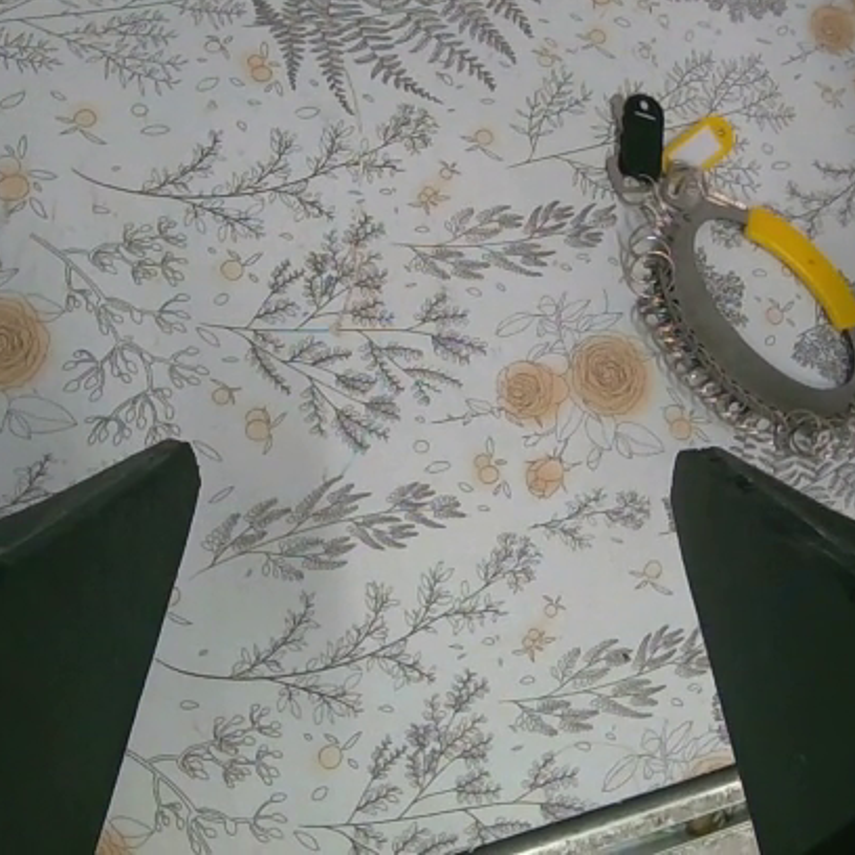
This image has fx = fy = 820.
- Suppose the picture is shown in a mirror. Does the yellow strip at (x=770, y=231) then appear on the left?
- Yes.
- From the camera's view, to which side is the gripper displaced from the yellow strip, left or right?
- Left.
